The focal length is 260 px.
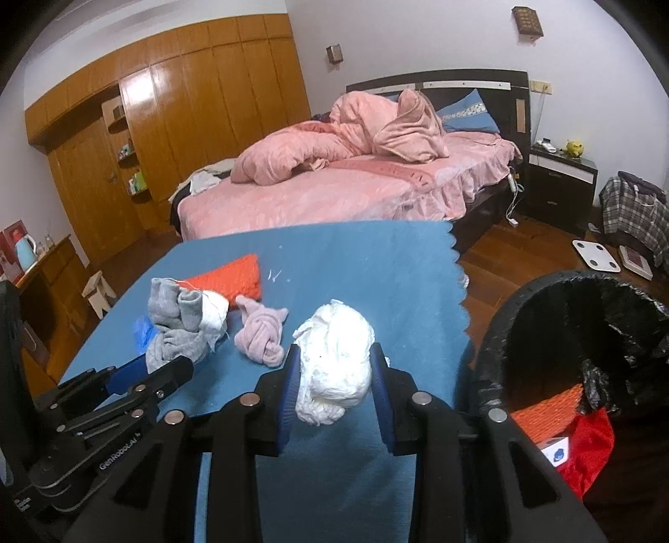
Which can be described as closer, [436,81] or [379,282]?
[379,282]

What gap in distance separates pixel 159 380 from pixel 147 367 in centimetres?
4.3

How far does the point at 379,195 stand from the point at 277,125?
9.719 ft

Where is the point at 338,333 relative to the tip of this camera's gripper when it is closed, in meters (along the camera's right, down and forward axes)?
(0.000, -0.014, -0.011)

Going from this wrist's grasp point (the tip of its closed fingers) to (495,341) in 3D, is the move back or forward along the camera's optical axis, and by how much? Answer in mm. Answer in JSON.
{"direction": "forward", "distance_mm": 36}

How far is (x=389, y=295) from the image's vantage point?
0.265 meters

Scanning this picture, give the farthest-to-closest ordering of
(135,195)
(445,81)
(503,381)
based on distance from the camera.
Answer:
(135,195)
(445,81)
(503,381)

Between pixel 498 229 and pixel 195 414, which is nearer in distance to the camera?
pixel 195 414

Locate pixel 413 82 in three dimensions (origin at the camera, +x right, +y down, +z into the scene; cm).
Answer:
(70.1, -180.1, 167.2)

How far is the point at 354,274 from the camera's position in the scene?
0.306 metres

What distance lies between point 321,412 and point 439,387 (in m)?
0.110

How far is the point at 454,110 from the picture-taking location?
1410 millimetres

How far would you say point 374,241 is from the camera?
0.357 meters

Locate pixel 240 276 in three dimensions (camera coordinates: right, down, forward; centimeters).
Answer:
(-12.0, -1.2, 31.3)

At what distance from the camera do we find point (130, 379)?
0.447ft

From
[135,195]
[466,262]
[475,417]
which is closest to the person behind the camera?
[475,417]

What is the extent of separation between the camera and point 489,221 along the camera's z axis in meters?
1.216

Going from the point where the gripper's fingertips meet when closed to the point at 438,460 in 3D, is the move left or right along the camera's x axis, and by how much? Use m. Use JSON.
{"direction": "right", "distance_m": 0.025}

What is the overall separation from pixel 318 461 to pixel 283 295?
19.3 cm

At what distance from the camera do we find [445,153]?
0.934m

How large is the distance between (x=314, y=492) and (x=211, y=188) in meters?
1.537

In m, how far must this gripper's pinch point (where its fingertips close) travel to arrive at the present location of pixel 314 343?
0.017

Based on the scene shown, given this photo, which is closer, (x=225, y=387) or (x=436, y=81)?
(x=225, y=387)

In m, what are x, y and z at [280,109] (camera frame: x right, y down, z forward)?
(-0.712, -2.327, 2.761)

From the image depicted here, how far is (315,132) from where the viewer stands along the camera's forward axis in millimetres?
1130

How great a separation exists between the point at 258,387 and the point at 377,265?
0.248 meters

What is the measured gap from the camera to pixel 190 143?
2.280 meters
